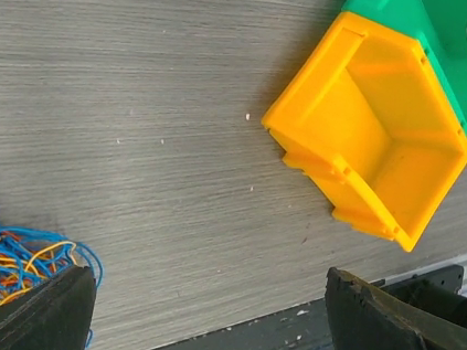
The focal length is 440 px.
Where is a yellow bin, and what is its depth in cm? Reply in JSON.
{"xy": [365, 122], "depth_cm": 43.4}
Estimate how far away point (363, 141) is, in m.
0.439
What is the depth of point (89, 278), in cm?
15.0
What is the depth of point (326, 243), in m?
0.449
